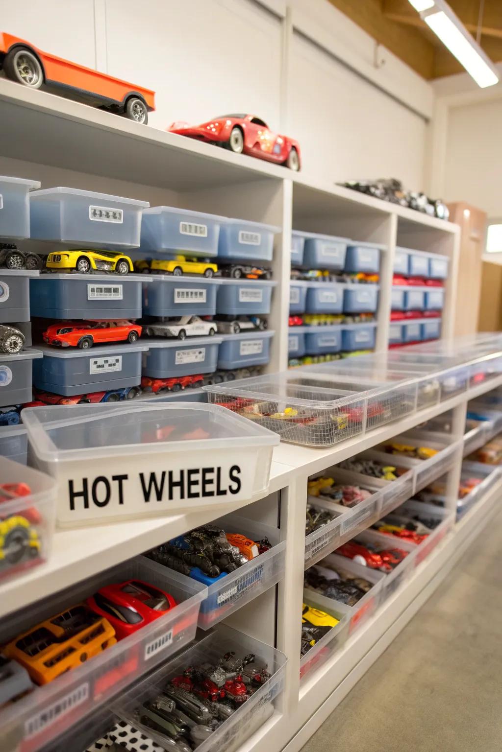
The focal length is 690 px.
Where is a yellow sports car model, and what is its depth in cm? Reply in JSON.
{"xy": [90, 261], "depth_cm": 117.9}
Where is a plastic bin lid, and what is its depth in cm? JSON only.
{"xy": [133, 424], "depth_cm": 104.0}
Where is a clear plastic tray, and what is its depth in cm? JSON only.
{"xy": [147, 457], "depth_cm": 87.4}
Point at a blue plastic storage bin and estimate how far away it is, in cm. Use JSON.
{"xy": [85, 218], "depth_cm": 116.3}
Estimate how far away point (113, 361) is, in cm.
124.2
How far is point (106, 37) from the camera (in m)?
1.50
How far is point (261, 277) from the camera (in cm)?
155.0
